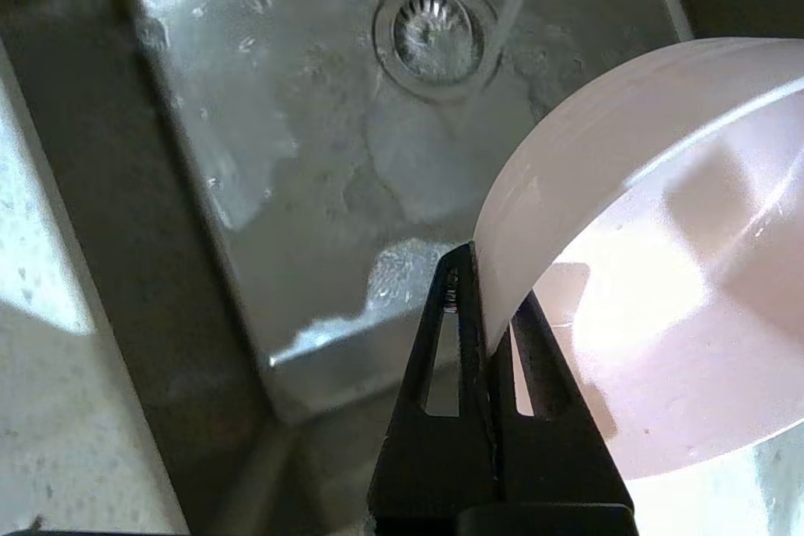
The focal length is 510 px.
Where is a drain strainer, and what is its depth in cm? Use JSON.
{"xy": [428, 29], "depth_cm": 45.2}
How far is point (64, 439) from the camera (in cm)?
18.6
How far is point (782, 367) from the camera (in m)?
0.17
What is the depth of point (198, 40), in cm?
41.3
